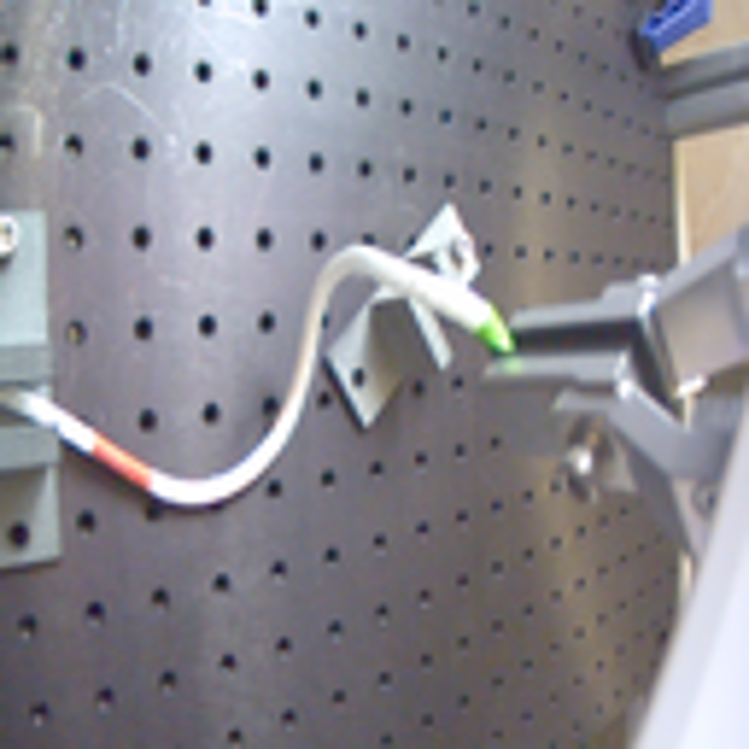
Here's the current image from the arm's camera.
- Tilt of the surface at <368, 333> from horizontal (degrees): 4
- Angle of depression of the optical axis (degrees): 55
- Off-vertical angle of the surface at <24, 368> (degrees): 83
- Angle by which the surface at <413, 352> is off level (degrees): 88
